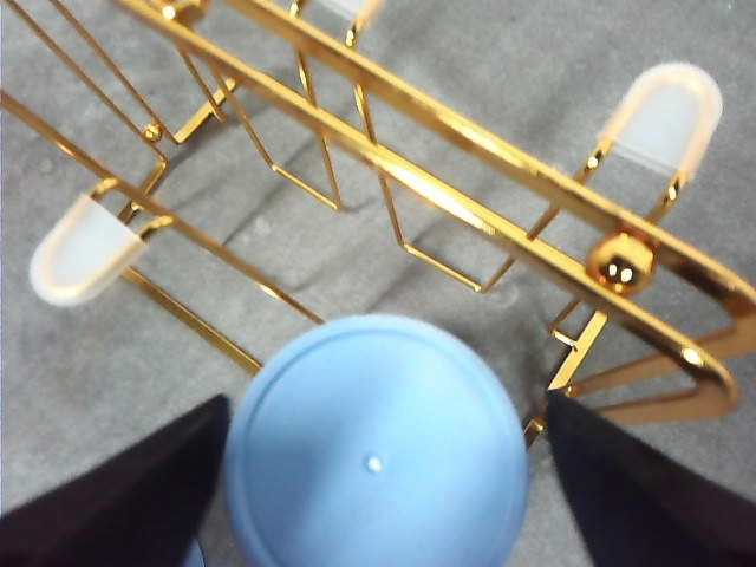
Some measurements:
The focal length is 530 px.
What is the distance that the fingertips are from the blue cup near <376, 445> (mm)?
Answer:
26
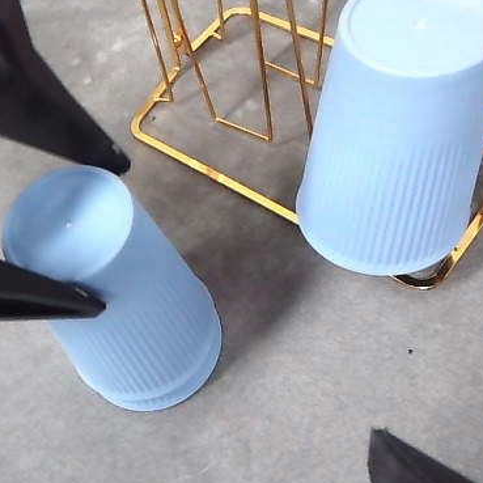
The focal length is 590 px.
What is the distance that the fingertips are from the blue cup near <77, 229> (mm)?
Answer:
123
